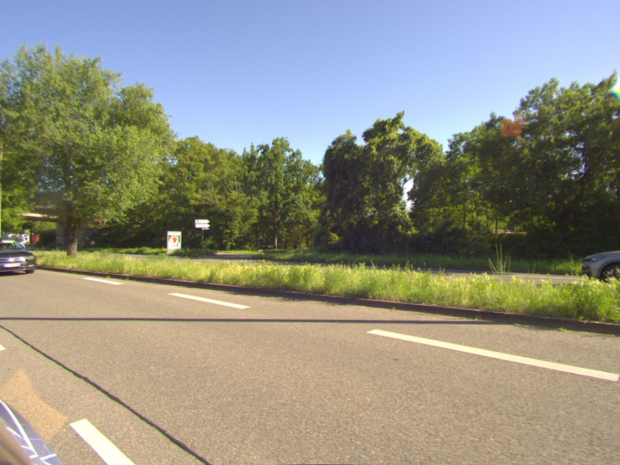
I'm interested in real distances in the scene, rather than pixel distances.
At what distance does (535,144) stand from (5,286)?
1013 inches

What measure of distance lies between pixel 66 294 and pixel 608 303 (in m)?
12.0

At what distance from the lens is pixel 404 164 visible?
29.6m

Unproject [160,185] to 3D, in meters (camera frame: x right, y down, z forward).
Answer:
(-7.28, -2.23, 19.14)

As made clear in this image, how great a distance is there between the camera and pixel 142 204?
854 inches

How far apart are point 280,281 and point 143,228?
63.0m

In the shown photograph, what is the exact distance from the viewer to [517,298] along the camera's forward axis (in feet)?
22.1

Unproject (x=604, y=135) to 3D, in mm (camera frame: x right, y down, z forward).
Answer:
(15133, -4817, 19322)

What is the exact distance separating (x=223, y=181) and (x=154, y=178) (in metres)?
31.5

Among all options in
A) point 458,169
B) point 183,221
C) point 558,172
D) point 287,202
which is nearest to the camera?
point 558,172

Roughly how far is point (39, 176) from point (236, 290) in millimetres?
13894

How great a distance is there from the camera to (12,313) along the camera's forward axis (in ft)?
26.1

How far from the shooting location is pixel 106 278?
1400cm

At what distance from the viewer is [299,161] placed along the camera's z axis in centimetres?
5080

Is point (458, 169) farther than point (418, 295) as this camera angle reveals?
Yes

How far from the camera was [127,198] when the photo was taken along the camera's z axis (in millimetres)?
17703

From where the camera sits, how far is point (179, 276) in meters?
12.0

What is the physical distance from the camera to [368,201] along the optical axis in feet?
99.9

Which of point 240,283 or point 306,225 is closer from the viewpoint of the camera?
point 240,283

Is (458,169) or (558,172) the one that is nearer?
(558,172)

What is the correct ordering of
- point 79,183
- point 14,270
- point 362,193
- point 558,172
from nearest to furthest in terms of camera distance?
point 14,270, point 79,183, point 558,172, point 362,193

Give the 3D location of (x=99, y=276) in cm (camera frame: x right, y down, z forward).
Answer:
(-767, 155, 1443)

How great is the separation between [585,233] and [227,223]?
113 ft
